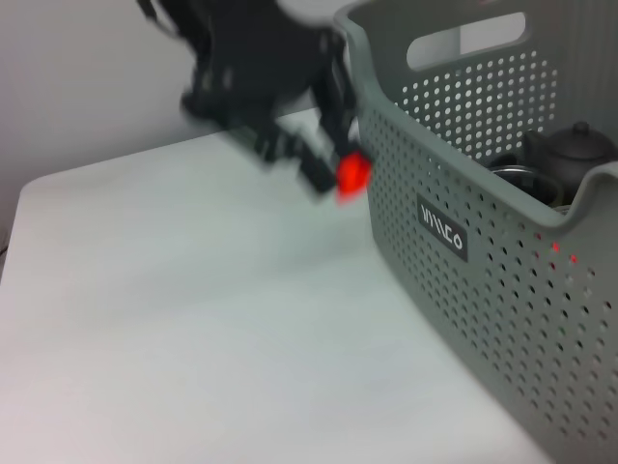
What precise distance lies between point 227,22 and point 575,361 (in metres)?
0.248

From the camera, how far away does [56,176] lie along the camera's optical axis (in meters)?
0.725

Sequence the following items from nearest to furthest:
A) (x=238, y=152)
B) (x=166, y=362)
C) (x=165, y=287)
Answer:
(x=166, y=362) → (x=165, y=287) → (x=238, y=152)

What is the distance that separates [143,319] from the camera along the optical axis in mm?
476

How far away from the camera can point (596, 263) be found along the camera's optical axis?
0.737 feet

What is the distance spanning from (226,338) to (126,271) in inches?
5.80

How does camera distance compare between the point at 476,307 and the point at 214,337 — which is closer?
the point at 476,307

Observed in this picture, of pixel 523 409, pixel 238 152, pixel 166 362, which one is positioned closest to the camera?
pixel 523 409

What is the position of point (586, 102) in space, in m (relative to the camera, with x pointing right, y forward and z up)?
(0.245, 0.533, 0.119)

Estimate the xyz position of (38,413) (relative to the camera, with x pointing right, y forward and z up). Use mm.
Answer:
(-192, 409, -124)

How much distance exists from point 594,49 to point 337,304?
1.015ft

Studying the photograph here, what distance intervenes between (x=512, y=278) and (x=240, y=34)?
0.196 metres

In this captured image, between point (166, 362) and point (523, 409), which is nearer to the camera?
point (523, 409)

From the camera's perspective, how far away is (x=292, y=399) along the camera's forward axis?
38.7cm

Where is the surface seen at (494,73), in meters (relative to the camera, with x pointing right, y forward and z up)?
(0.157, 0.515, 0.140)

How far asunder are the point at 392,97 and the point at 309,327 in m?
0.206

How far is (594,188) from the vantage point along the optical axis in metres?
0.208

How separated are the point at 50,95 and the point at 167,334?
415 mm

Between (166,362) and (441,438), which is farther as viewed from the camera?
(166,362)

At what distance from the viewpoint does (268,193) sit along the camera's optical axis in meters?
0.615

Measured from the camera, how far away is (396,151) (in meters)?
0.369

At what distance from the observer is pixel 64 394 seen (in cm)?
42.1

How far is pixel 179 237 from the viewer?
0.571m
